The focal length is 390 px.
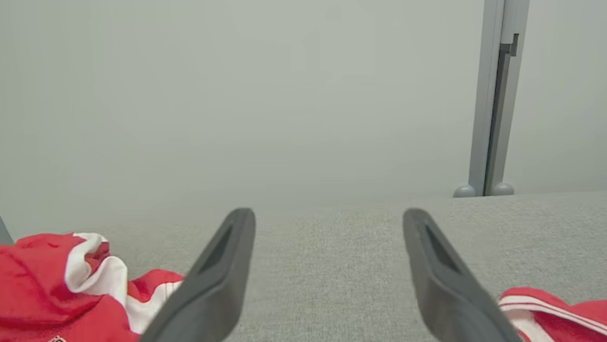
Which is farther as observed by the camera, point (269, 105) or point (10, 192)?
point (10, 192)

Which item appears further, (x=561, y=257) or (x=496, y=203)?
(x=496, y=203)

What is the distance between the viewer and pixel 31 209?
32.30 inches

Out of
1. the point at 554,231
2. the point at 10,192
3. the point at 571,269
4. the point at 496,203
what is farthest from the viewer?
the point at 10,192

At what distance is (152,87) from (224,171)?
0.186 meters

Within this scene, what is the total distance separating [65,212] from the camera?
81.4 cm

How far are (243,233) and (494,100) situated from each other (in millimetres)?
662

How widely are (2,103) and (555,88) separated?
96.2 cm

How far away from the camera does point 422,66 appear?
0.622 m

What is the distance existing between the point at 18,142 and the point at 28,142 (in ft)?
0.073

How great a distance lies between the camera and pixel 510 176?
0.683 m

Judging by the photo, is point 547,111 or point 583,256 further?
point 547,111

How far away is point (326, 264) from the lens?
0.321m

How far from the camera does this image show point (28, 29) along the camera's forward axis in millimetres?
670

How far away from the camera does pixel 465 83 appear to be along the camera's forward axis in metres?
0.624

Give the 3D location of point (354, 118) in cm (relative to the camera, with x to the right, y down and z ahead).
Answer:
(9.0, -9.1, 67.0)

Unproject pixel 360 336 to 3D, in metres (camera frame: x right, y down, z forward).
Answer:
(0.037, 0.106, 0.241)

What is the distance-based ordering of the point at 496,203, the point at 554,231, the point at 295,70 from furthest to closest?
the point at 295,70 > the point at 496,203 > the point at 554,231

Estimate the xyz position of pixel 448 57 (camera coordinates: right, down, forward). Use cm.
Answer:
(23.4, -18.3, 61.1)

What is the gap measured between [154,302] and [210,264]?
0.745 ft

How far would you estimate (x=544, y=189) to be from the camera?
684mm

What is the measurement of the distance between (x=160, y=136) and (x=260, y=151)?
0.181m

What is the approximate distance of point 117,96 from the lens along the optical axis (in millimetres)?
702
